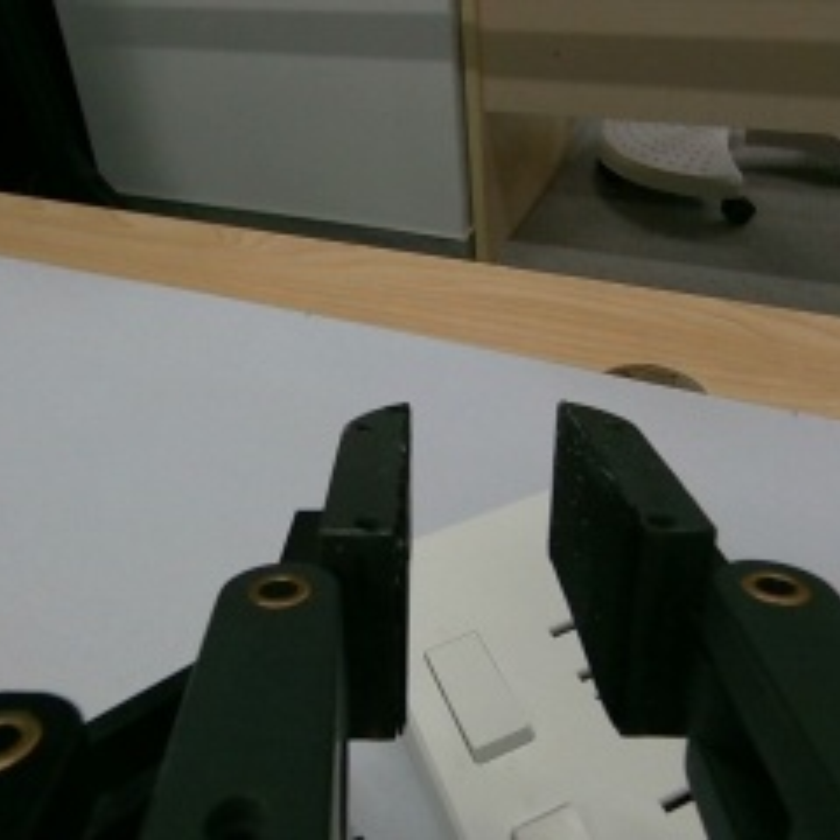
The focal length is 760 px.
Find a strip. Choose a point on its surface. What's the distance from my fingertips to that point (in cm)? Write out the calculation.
Where the fingertips would meet: at (478, 463), depth ≈ 11.2 cm
Strip: at (484, 701), depth ≈ 16.7 cm
Forward = object depth − fingertip depth = 16.7 − 11.2 = 5.5 cm
Right of the fingertips ≈ 0.6 cm
Down from the fingertips ≈ 5.6 cm
Straight-line distance = √(forward² + right² + down²) = √(5.5² + 0.6² + 5.6²) = 7.9 cm
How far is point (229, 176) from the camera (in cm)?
159.1
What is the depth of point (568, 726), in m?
0.16
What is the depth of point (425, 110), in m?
1.35
